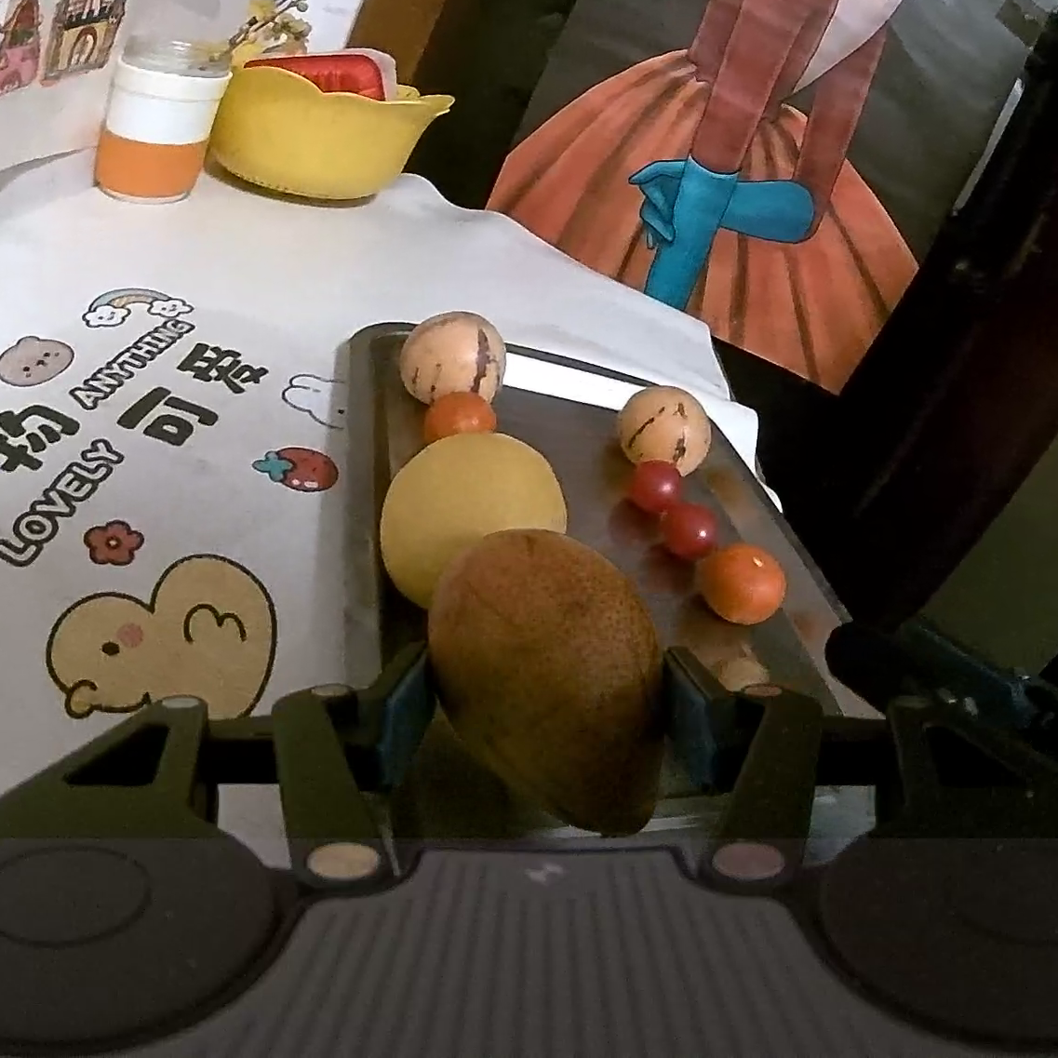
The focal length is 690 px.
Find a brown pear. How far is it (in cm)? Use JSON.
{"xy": [547, 664], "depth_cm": 12.8}
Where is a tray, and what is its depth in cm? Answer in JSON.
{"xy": [381, 622], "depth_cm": 18.6}
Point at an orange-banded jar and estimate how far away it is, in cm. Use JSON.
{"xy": [165, 86], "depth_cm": 32.4}
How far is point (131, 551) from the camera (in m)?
0.177
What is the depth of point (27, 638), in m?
0.138
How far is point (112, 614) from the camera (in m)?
0.158
